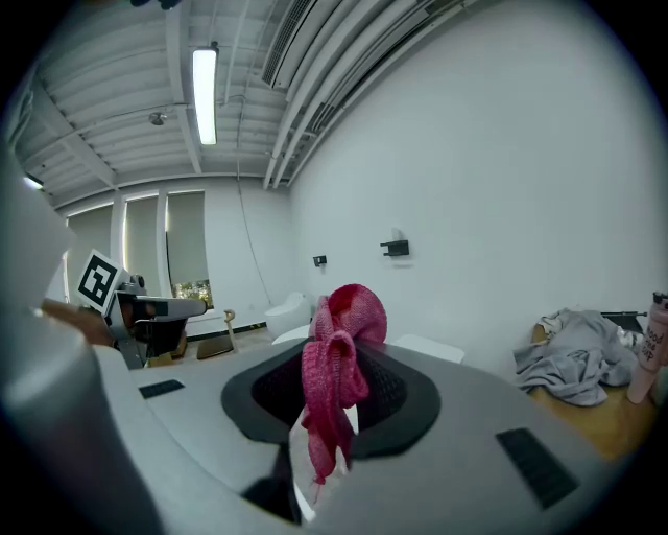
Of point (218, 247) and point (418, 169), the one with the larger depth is point (218, 247).
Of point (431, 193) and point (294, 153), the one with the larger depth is point (294, 153).
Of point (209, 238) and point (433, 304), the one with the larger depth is point (209, 238).
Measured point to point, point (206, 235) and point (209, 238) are 0.08 meters apart.
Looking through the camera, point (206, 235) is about 2.18 meters away.
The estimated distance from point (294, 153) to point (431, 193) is 2.42 meters.
